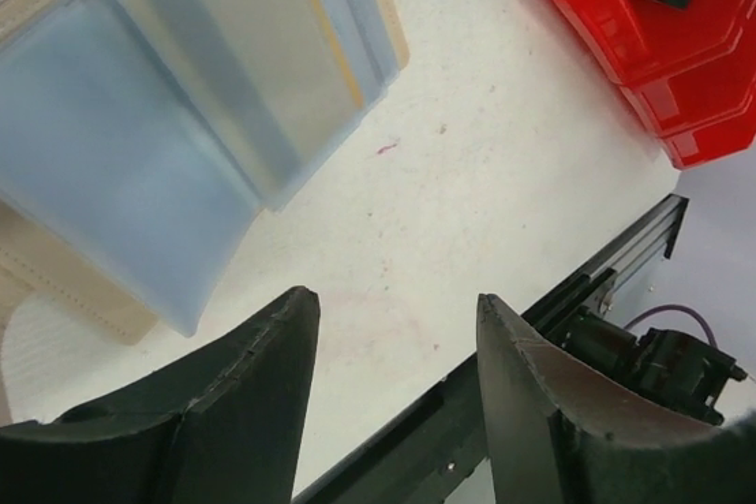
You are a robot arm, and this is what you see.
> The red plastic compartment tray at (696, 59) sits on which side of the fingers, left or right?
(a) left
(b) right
b
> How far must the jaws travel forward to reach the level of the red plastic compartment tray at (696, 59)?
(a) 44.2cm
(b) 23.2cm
b
